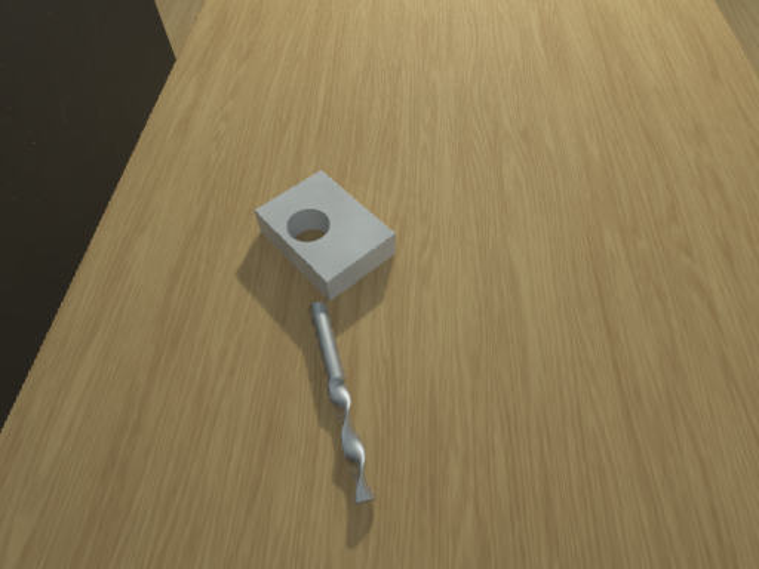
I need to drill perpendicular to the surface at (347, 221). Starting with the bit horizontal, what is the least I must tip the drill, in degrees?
90 deg
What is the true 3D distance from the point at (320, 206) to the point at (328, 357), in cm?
11 cm
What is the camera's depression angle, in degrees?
57 deg
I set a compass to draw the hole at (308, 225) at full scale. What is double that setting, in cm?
3 cm
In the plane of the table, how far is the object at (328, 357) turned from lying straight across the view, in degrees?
74 deg
